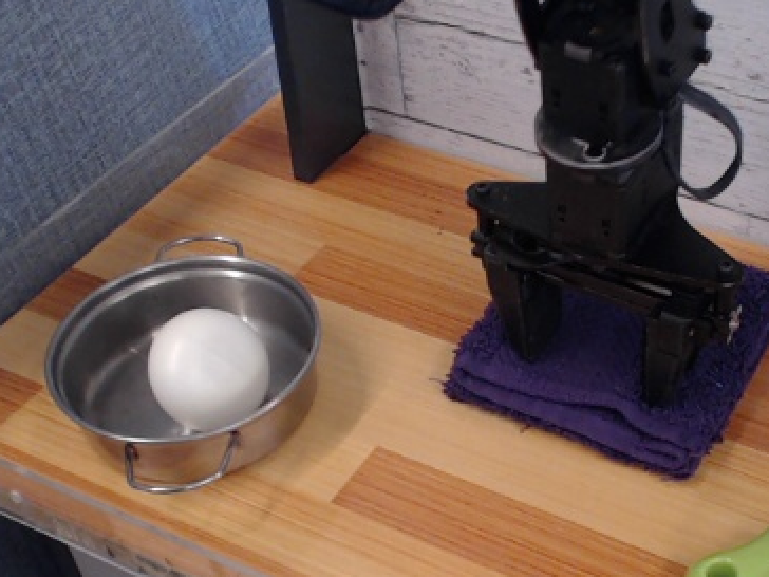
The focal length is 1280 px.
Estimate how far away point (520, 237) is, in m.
0.451
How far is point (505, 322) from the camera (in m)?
0.473
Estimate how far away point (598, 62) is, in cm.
36.6
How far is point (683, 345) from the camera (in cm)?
43.2
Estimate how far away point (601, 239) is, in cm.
41.9
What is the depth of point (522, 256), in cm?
45.4
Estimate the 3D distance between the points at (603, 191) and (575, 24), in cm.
5.3
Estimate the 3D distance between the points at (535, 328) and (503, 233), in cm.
4.5
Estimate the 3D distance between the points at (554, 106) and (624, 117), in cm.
2.3
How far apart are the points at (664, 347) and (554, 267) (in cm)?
4.9
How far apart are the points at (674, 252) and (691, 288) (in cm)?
1.4
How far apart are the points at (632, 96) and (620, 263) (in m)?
0.062
